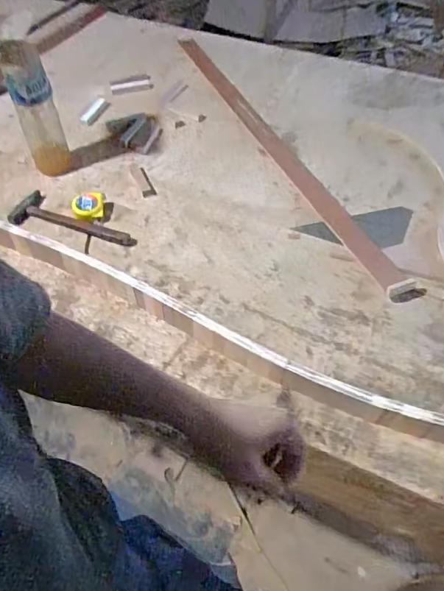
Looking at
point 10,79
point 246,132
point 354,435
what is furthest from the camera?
point 246,132

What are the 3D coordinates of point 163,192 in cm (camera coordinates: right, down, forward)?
(-13.6, -24.0, 107.2)

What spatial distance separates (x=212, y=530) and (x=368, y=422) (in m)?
0.854

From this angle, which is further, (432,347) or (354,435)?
(432,347)

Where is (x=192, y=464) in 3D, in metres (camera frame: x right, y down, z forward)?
(-0.097, 0.551, 1.478)

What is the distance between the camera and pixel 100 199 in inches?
40.12

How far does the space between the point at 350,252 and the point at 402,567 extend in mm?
958

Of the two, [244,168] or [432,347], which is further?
[244,168]

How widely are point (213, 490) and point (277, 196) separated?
92.9 centimetres

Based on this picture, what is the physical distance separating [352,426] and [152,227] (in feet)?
1.916

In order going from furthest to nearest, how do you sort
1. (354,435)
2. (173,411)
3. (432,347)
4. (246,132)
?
(246,132) → (432,347) → (354,435) → (173,411)

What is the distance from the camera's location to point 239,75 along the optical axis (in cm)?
141.2

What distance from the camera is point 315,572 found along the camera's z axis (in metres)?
1.291

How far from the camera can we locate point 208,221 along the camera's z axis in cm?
102.4

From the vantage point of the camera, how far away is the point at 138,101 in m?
1.295

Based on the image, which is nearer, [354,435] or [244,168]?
[354,435]

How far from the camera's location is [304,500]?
1.397 metres

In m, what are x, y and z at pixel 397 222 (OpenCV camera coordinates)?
(0.378, -0.158, 1.010)

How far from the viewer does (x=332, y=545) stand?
1327mm

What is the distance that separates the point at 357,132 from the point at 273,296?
24.00 inches

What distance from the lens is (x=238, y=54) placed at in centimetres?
140.4

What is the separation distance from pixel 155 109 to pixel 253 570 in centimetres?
133.2

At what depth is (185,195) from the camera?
1062 millimetres
